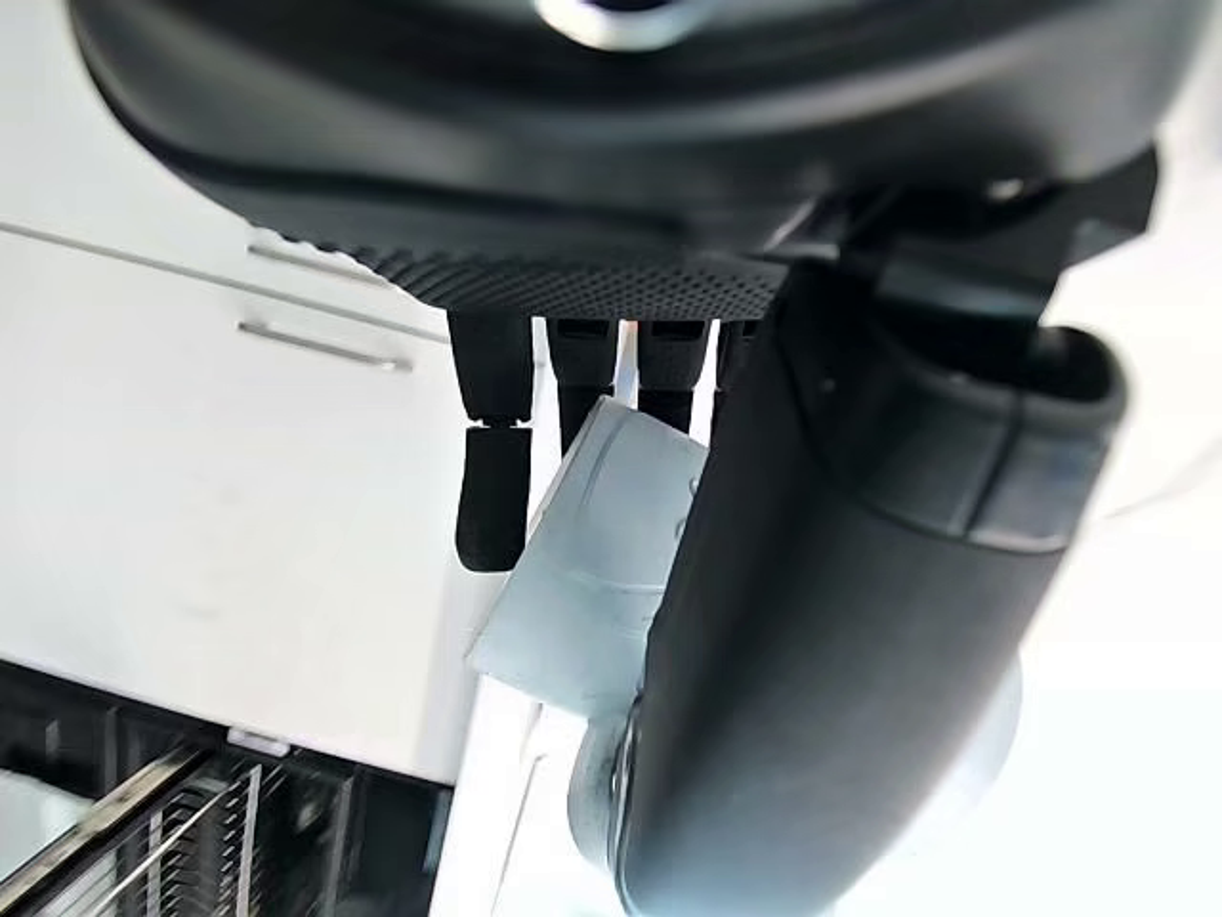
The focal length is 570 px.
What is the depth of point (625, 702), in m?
0.107
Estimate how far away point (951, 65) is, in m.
0.035
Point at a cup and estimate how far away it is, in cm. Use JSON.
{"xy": [590, 556], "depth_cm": 11.2}
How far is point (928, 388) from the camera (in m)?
0.038
